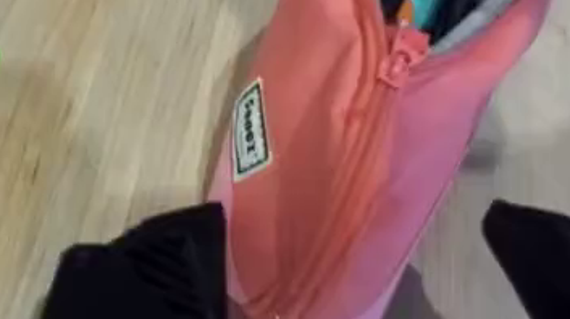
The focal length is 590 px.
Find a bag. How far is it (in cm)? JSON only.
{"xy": [362, 103], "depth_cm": 18.0}
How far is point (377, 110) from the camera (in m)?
0.178
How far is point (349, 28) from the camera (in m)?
0.195
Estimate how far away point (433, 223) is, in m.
0.279
